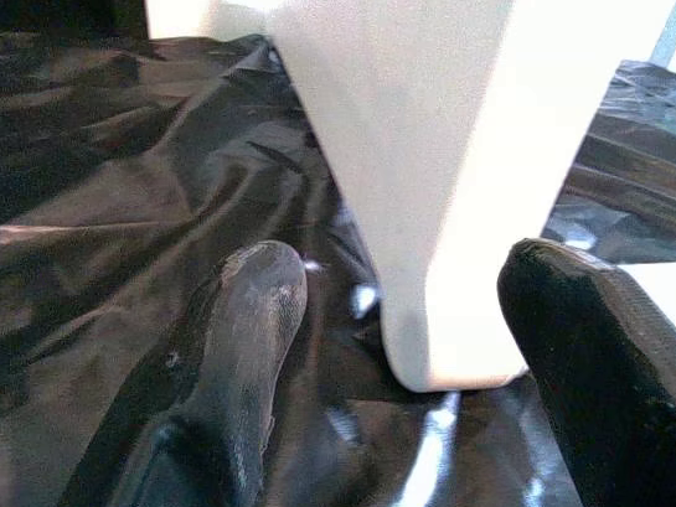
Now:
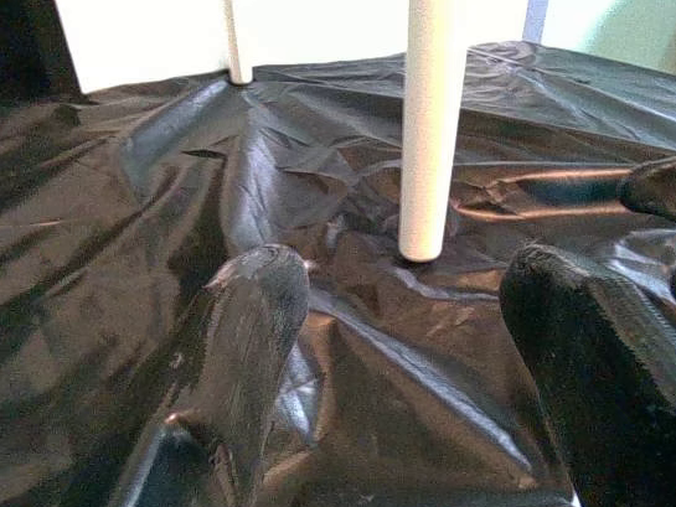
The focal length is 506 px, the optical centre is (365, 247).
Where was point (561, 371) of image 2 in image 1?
on the gripper
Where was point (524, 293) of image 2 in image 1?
on the gripper
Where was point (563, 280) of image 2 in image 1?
on the gripper
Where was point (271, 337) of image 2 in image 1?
on the gripper
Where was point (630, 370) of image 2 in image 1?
on the gripper
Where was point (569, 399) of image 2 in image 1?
on the gripper
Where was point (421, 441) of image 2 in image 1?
out of view
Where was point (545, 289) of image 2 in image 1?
on the gripper
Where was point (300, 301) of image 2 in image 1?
on the gripper
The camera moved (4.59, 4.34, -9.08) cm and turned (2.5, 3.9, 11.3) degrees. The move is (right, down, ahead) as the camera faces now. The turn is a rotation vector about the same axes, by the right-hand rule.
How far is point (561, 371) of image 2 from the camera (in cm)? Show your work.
In image 1: it moves with the camera, so can't triangulate
Depth ~ 7.9 cm
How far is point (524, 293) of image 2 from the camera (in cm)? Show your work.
In image 1: it moves with the camera, so can't triangulate
Depth ~ 9.4 cm
